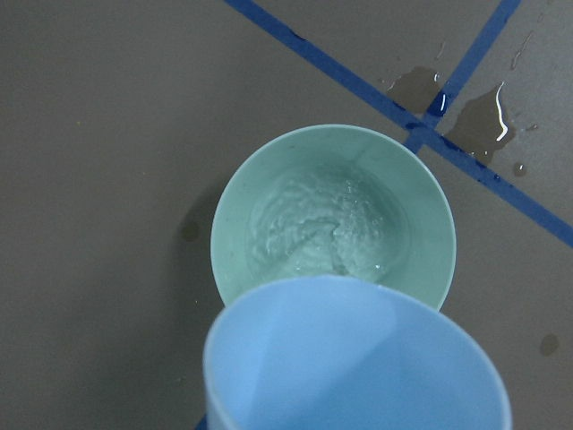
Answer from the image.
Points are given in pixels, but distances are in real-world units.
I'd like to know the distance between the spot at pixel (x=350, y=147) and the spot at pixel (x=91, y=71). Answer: 16.9 cm
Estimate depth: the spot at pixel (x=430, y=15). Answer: 24.8 cm
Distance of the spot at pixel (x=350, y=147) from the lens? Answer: 21.6 cm
